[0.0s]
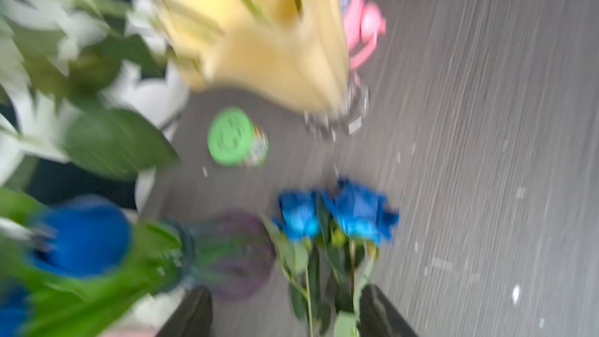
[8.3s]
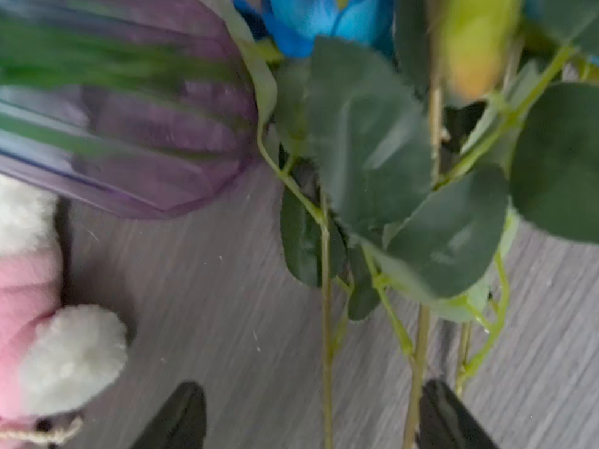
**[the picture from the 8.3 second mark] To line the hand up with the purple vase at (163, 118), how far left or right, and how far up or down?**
left 5.1 cm; up 3.8 cm

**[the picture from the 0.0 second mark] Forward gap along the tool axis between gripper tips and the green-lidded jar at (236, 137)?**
26.8 cm

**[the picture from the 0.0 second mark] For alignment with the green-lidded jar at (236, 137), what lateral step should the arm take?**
left 5.5 cm

